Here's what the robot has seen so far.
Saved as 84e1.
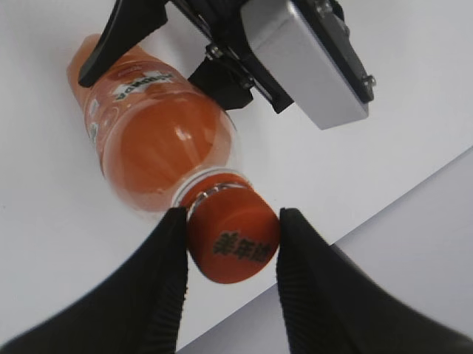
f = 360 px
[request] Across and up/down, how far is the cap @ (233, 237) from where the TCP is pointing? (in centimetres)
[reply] Left 0.1 centimetres, up 1.0 centimetres.
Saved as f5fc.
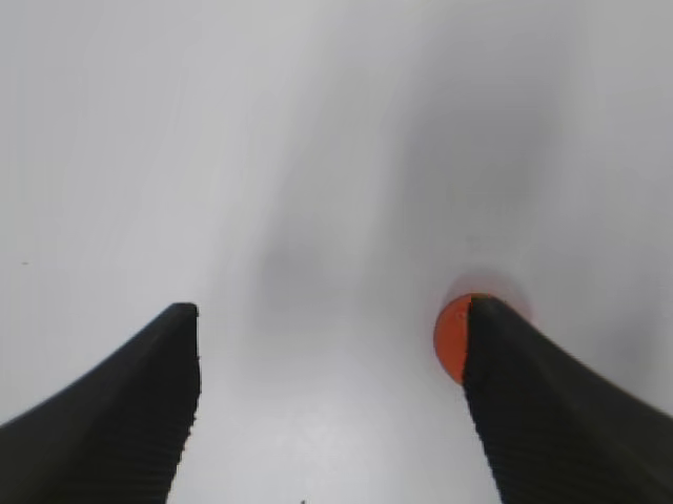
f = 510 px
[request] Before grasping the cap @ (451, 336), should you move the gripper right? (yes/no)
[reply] Yes.
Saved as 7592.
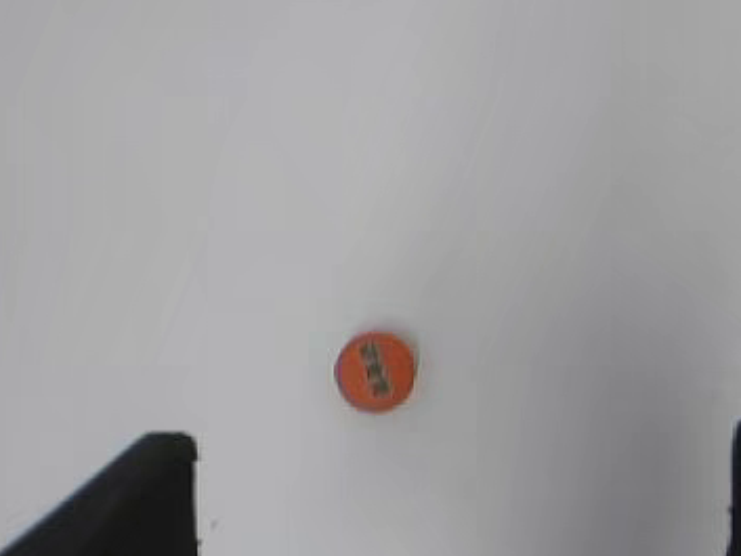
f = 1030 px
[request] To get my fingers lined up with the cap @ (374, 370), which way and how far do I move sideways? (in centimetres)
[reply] Left 3.1 centimetres.
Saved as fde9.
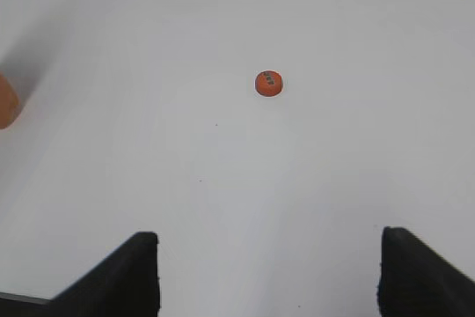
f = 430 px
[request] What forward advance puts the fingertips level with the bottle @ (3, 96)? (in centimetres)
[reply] 32.8 centimetres.
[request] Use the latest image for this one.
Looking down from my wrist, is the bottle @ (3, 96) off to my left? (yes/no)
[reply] Yes.
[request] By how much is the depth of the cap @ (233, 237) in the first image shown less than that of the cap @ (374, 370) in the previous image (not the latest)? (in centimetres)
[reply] 26.8 centimetres.
